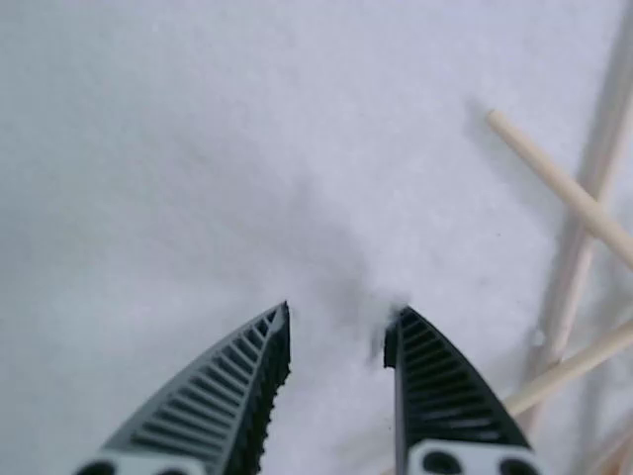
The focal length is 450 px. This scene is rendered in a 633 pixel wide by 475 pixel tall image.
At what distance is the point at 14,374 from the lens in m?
0.145

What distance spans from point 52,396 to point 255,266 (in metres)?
0.082

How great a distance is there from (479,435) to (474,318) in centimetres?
6.3

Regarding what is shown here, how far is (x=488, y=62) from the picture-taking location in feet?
0.391

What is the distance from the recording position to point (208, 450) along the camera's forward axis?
0.260 ft

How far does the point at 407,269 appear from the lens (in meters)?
0.135

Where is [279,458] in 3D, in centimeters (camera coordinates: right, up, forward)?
(-1.3, -7.6, 15.5)

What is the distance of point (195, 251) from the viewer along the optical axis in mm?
134

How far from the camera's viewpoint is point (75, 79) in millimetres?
121

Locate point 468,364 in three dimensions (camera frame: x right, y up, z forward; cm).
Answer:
(3.4, -2.8, 10.0)

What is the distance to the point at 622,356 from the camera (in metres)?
0.143

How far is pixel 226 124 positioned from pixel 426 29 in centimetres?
5.9

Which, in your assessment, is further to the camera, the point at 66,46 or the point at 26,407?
the point at 26,407

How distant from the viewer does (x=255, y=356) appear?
0.107 meters

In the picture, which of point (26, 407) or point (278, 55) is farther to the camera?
point (26, 407)

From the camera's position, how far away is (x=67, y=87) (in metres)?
0.121

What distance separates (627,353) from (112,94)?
0.569 feet

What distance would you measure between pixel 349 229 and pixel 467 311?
0.046 metres

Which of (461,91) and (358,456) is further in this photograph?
(358,456)

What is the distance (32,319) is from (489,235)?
0.467ft

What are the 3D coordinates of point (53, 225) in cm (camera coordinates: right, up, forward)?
(-7.7, 0.4, 13.2)
